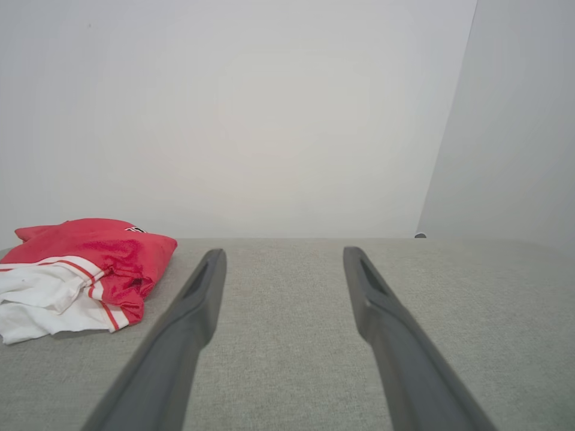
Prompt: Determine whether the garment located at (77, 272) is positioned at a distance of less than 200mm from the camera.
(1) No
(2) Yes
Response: 1

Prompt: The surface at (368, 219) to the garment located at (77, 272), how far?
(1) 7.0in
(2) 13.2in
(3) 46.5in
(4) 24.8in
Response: 4

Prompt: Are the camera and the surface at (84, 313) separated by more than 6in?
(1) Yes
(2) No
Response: 1

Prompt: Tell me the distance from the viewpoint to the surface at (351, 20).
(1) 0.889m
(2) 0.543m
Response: 2

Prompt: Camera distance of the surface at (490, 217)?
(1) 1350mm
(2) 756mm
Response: 2

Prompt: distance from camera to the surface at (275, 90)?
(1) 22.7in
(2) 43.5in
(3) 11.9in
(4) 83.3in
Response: 1

